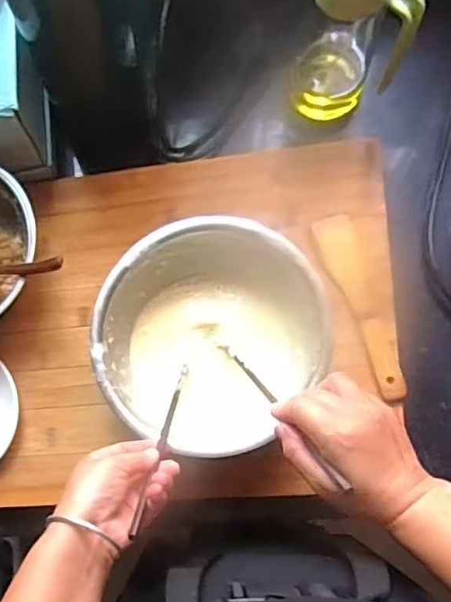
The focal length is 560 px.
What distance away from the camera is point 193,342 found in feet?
1.885

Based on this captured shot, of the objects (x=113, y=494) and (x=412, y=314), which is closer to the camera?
(x=113, y=494)

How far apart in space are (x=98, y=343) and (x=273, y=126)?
357 mm

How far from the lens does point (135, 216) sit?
2.130 feet

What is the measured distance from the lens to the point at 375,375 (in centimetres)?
58.4

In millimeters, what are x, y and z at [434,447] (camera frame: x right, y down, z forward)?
(206, 151, 587)

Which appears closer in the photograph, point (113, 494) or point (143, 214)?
point (113, 494)

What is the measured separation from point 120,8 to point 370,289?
33.6cm

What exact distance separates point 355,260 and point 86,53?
1.055 ft

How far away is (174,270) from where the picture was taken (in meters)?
0.591

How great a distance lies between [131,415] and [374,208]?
1.048ft

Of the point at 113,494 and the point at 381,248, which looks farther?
the point at 381,248

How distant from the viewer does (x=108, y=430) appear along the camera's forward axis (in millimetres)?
574

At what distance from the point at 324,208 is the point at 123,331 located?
246mm

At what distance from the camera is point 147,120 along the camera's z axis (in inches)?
25.79

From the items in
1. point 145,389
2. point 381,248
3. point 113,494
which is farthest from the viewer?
point 381,248

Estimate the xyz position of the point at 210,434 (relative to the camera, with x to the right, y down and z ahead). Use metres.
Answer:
(-0.015, 0.133, 0.545)

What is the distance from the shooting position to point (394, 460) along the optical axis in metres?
0.417

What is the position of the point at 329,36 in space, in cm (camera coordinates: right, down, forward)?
(8.7, -23.4, 62.9)

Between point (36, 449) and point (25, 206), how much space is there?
0.814 ft

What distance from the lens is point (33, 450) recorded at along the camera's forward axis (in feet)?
1.840

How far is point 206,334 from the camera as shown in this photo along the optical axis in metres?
0.577

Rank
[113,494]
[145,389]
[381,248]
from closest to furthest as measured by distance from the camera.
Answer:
[113,494] → [145,389] → [381,248]
